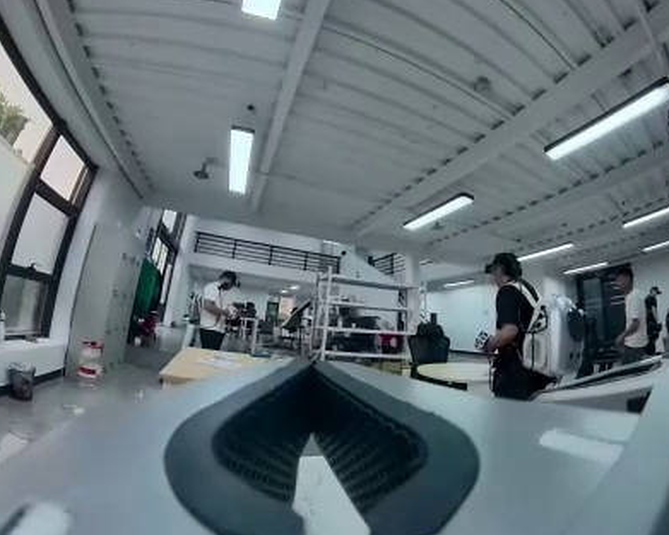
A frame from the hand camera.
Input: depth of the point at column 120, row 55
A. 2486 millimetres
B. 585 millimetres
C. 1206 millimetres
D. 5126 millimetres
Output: C
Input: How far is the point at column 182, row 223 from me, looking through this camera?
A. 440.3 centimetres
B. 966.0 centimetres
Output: A
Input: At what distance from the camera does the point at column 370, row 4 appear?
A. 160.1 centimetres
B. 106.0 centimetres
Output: B
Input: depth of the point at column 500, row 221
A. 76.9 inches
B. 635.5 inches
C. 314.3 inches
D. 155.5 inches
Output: D
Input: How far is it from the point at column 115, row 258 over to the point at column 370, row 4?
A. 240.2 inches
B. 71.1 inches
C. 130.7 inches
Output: C
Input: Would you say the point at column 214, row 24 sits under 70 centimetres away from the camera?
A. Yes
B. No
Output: B
